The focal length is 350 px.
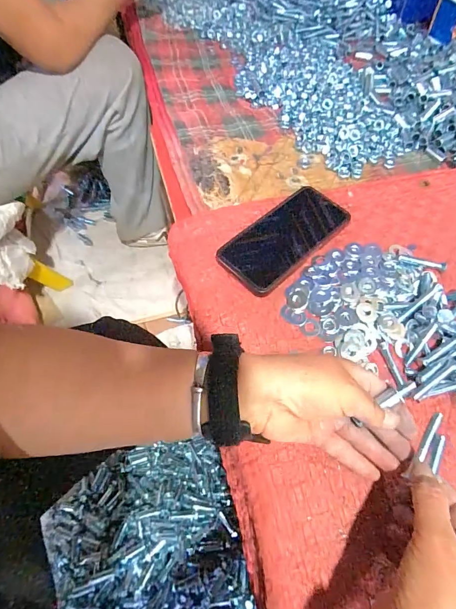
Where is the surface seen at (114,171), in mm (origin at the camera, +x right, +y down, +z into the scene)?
(-244, -299, 808)

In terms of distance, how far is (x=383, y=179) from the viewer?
0.478m

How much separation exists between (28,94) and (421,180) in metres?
0.639

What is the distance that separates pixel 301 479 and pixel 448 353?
19.2 cm

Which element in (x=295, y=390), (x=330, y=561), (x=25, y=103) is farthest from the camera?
(x=25, y=103)

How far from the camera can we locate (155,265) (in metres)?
0.974

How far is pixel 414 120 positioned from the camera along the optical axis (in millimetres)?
520

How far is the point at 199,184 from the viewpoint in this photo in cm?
48.0

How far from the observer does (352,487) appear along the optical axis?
295 mm

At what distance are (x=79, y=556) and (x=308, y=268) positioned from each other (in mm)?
625

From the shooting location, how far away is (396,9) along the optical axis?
0.732m

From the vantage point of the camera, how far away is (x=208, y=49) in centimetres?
69.7

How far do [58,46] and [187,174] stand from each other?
0.325m

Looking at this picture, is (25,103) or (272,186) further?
(25,103)

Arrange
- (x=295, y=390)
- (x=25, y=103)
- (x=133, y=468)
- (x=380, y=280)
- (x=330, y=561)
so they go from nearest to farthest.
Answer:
(x=295, y=390), (x=330, y=561), (x=380, y=280), (x=25, y=103), (x=133, y=468)

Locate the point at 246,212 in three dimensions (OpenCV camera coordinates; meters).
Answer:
(0.027, -0.118, 0.444)

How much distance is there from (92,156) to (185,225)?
1.363 feet

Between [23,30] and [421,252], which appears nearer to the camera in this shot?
[421,252]

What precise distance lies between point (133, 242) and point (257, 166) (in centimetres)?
55.9

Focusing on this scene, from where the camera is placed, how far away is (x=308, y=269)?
402mm

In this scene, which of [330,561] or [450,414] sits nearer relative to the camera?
[330,561]

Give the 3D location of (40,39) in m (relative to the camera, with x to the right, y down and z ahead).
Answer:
(-0.280, -0.404, 0.557)

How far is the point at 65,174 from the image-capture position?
1094 millimetres
